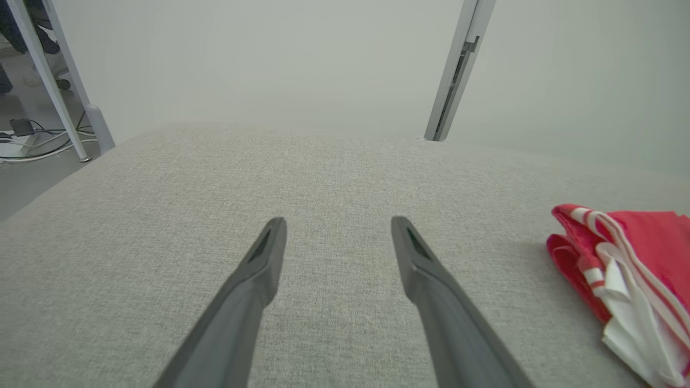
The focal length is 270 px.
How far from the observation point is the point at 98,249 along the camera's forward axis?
19.5 centimetres

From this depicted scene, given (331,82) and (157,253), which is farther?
(331,82)

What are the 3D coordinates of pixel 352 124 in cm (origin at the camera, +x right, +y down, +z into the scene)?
(2.6, -17.3, 75.4)

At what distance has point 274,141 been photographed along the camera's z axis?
14.51 inches

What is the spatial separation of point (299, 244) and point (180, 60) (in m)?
0.70

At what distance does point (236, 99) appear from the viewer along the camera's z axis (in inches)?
28.57

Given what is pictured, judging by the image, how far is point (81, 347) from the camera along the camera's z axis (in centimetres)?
13.9

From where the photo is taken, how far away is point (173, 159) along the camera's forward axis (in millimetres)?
309

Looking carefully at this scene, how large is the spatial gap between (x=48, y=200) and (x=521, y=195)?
48.7 centimetres

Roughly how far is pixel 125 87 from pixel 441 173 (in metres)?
0.85

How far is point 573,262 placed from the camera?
0.640 feet

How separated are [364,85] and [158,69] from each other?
0.54m

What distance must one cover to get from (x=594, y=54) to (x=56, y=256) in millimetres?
1003

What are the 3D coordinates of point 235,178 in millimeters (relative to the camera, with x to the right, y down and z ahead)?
(-113, -8, 281)

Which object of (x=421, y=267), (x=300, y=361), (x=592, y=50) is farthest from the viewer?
(x=592, y=50)

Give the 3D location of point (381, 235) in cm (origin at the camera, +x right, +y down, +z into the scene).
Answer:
(3.2, 4.2, 22.4)

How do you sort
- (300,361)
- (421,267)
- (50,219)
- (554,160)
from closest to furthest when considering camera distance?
(421,267), (300,361), (50,219), (554,160)

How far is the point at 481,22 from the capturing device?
59.4 centimetres

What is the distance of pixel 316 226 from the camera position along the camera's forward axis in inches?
8.92

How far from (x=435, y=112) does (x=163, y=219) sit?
2.256 feet

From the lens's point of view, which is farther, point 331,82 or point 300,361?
point 331,82

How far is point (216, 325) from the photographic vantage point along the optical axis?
6.3 centimetres

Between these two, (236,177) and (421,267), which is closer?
(421,267)
